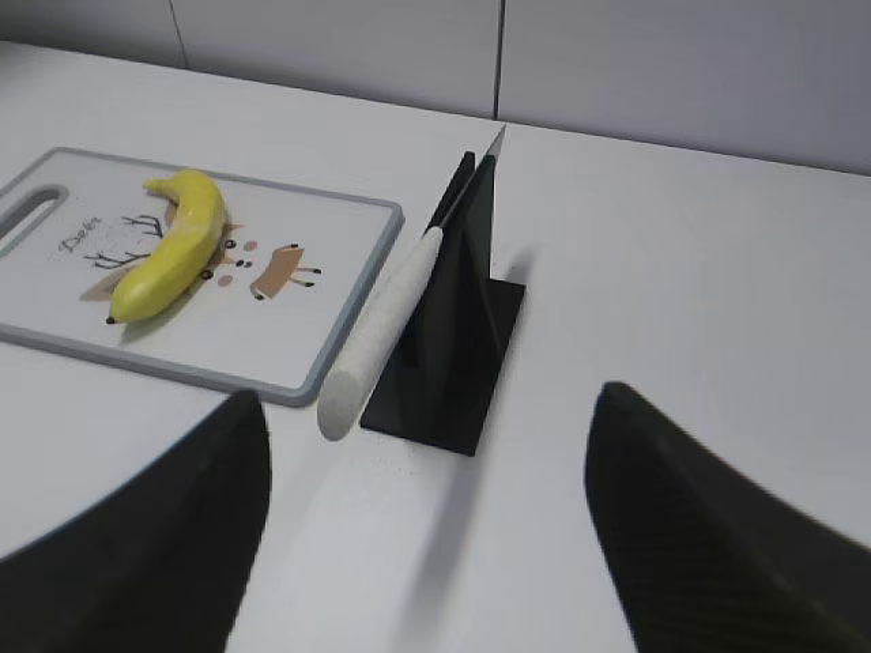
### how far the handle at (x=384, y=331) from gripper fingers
approximately 18 centimetres

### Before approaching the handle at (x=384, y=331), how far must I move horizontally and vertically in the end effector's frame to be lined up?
2 centimetres left / 6 centimetres down

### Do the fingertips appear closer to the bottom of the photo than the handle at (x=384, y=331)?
yes

